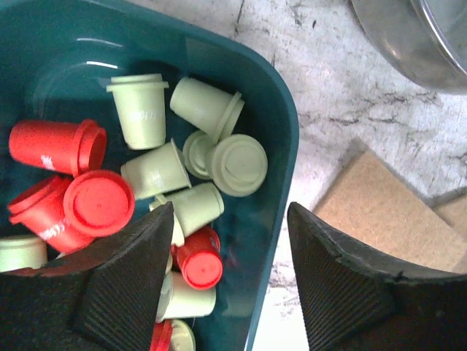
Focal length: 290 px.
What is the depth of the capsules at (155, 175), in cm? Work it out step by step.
Physical size ≈ 2.7 cm
Endpoints: (145, 153), (164, 192)
Size in the image = sqrt((164 - 145)^2 + (192 - 153)^2) = 43 px
Distance from the camera = focal length * physical size / size in the image = 290 * 2.7 / 43 = 18.2 cm
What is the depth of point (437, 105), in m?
0.281
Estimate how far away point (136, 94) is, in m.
0.164
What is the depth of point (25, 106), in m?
0.165
